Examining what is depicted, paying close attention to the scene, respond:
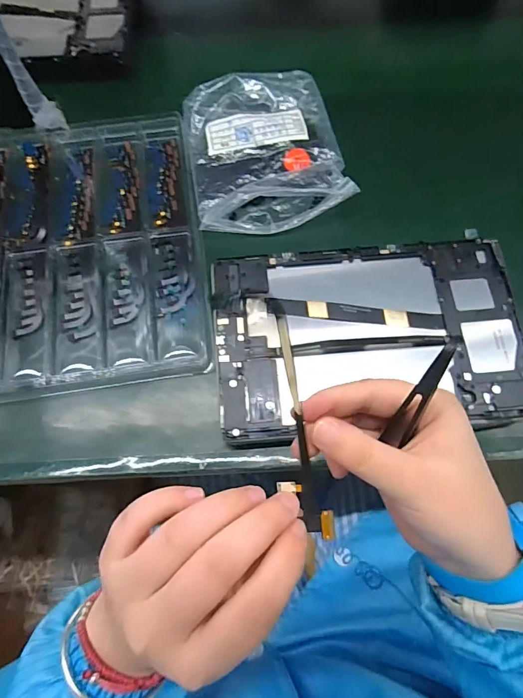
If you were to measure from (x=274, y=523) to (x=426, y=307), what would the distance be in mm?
230

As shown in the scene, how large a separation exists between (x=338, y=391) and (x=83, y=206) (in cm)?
32.6

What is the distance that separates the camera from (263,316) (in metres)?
0.318

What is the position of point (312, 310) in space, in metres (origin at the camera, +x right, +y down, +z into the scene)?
(0.041, -0.031, 0.318)

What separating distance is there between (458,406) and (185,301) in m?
0.233

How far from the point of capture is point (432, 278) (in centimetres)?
32.8

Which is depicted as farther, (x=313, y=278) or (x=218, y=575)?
(x=313, y=278)

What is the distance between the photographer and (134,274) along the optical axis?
1.153ft

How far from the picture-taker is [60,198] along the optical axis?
38.2 cm

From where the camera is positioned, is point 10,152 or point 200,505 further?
point 10,152

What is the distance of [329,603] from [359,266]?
31.6cm

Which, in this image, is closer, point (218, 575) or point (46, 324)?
point (218, 575)

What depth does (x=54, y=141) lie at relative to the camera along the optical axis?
404mm

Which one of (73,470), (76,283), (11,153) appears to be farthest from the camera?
(11,153)

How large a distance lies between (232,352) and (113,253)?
0.501 feet

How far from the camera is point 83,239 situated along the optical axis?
0.368 metres

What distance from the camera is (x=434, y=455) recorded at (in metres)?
0.179

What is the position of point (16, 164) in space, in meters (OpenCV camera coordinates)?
(-0.241, -0.182, 0.391)

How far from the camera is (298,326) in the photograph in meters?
0.316

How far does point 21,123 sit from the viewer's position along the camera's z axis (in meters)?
0.401

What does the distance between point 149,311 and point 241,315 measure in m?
0.085

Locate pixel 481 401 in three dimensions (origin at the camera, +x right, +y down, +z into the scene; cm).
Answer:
(16.2, 3.9, 29.3)

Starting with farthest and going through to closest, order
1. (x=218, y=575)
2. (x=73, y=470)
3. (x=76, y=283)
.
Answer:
(x=76, y=283)
(x=73, y=470)
(x=218, y=575)
